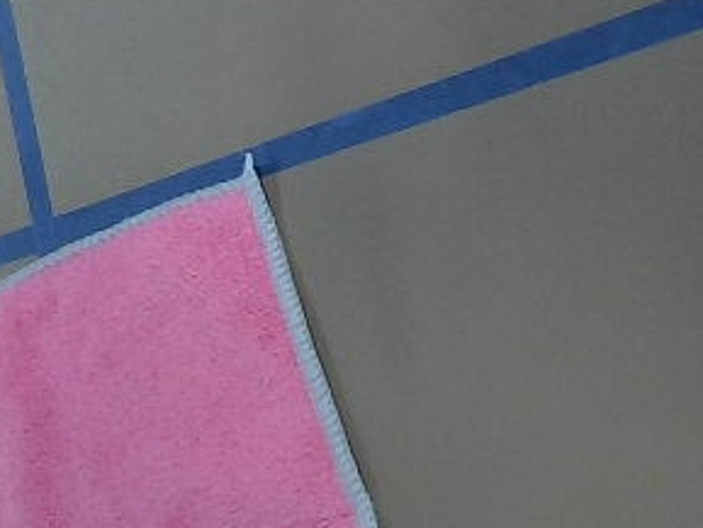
checking depth order, the point at <88, 173> or the point at <378, 405> nearer the camera?
point at <378, 405>
checking depth order, the point at <256, 354> or the point at <25, 47> nearer the camera?
point at <256, 354>
Give me the depth of the point at <183, 62>. (in meters)
0.362
